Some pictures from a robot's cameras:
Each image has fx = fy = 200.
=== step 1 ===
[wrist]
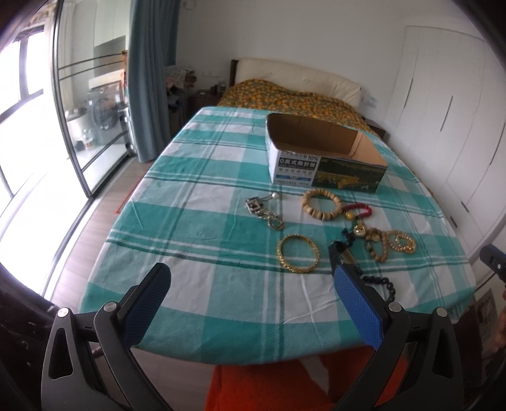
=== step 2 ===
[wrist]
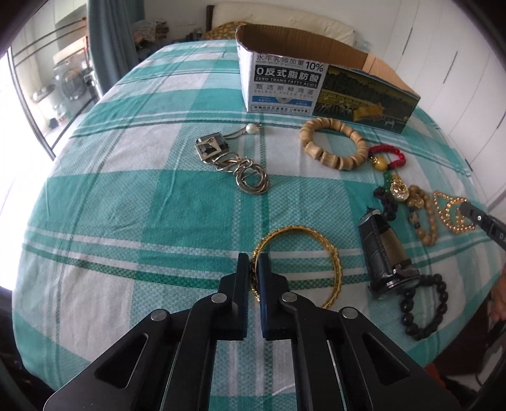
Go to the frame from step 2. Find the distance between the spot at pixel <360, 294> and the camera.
~12.0 cm.
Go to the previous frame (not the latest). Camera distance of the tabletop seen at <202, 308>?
~21.1 cm.
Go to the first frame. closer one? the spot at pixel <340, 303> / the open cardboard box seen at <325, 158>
The spot at pixel <340, 303>.
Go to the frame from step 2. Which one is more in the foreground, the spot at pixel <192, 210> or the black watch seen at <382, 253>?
The black watch seen at <382, 253>.
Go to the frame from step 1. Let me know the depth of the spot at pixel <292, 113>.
~175.2 cm.
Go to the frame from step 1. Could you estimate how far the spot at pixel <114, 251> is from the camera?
~24.5 cm.
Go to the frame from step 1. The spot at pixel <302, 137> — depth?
~52.8 cm.
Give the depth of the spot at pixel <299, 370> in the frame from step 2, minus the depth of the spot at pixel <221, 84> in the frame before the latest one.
-216.5 cm.
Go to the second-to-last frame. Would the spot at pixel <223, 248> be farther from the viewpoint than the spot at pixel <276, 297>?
Yep.
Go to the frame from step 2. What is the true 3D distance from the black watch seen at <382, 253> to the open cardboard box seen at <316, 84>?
~19.5 cm.
